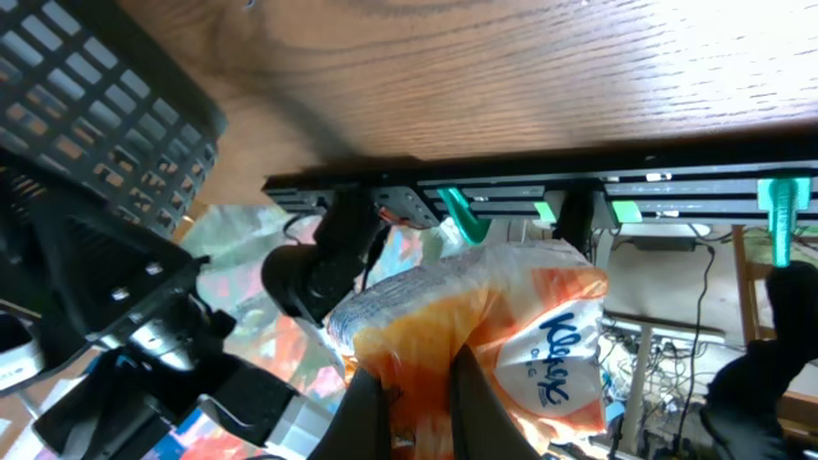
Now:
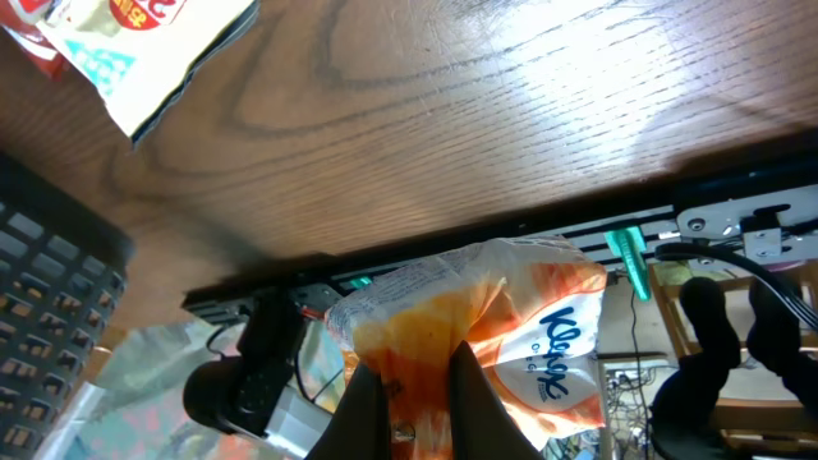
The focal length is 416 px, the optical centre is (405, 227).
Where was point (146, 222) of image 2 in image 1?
[241, 98]
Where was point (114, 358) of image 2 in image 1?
[195, 228]
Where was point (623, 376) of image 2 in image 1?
[669, 343]
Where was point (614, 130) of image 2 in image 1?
out of view
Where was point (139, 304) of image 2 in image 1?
[223, 182]
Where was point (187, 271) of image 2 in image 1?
[271, 155]
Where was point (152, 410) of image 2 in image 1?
[224, 280]
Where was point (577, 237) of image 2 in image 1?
[718, 179]
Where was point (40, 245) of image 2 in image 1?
[146, 105]
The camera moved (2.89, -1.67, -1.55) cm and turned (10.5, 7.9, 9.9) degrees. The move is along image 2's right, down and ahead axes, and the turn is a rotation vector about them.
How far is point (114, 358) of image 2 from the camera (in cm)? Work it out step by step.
Same point in image 1: (195, 228)
Lens distortion: small
Without the rotation = (195, 228) rotated by (-10.5, -7.9, -9.9) degrees = (121, 354)
Shift in x = 121 - 114 = 7 px, too small to triangulate
Depth by eye ≈ 84.5 cm
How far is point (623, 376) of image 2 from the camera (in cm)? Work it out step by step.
Same point in image 1: (669, 343)
Lens distortion: small
Without the rotation = (669, 343) rotated by (-10.5, -7.9, -9.9) degrees = (629, 374)
Shift in x = 629 - 623 = 6 px, too small to triangulate
Depth by eye ≈ 223.6 cm
